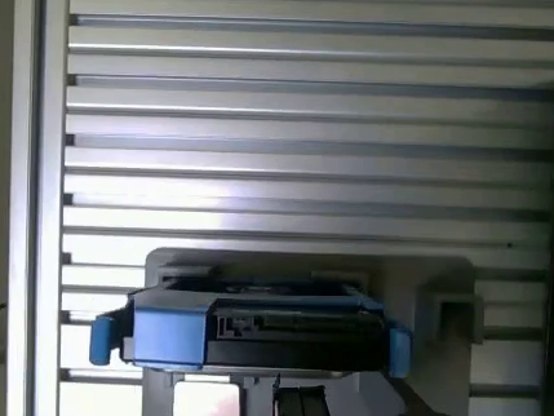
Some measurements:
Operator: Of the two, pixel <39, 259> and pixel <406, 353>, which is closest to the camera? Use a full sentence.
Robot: Comparing pixel <39, 259> and pixel <406, 353>, the smaller distance from the camera belongs to pixel <406, 353>.
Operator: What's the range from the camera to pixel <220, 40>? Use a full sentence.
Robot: In camera coordinates, pixel <220, 40> has a depth of 36.0 centimetres.
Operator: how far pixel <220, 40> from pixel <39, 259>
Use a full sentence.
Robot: In the real scene, pixel <220, 40> and pixel <39, 259> are separated by 19.6 centimetres, point to point.
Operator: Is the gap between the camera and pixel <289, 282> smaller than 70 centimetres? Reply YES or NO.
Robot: YES.
